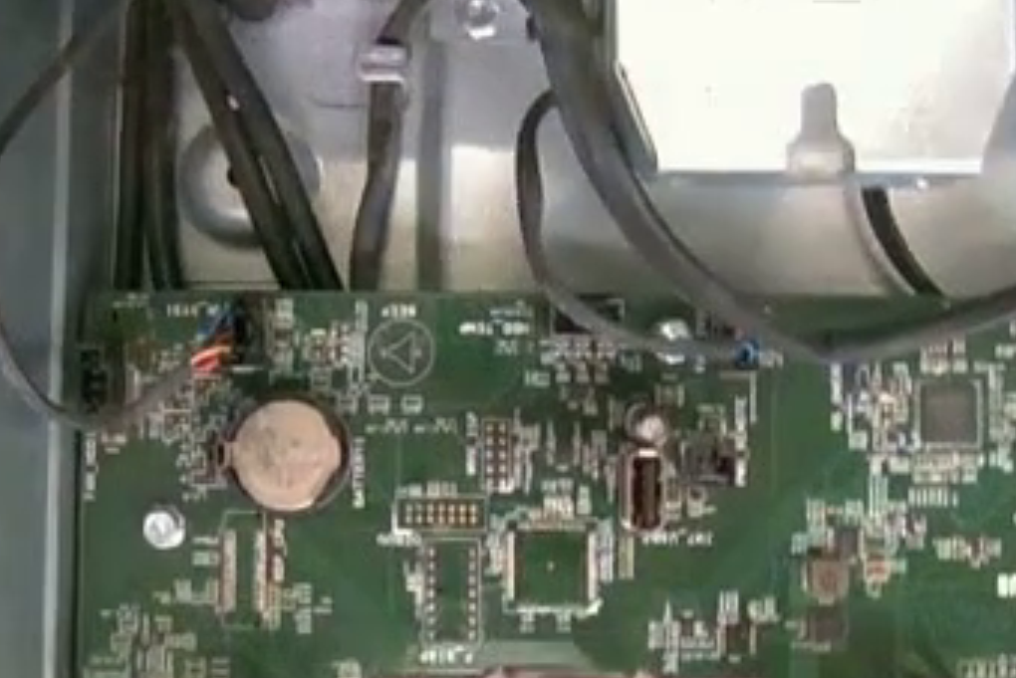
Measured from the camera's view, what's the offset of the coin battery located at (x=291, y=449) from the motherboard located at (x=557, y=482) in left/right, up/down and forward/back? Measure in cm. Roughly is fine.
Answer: left 5, then up 1, then back 1
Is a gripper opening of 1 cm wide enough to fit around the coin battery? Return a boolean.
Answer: false
